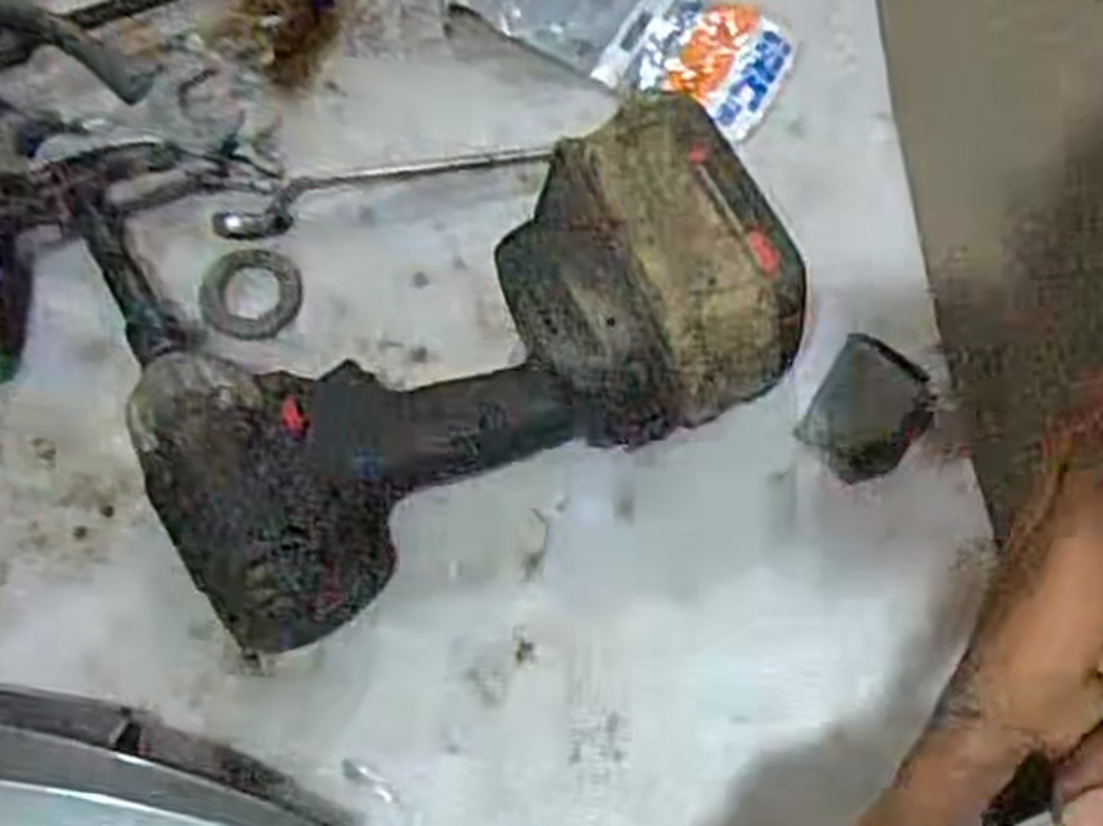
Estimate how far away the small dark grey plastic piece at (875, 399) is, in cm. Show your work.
Edge pixels: (905, 356), (830, 470)
Physical size ≈ 5.9 cm
Size in pixels = √((905 − 830)² + (470 − 356)²) = 136 px
Focal length ≈ 1180 px
Distance = focal length × physical size / size in pixels = 1180 × 5.9 / 136 = 51.2 cm
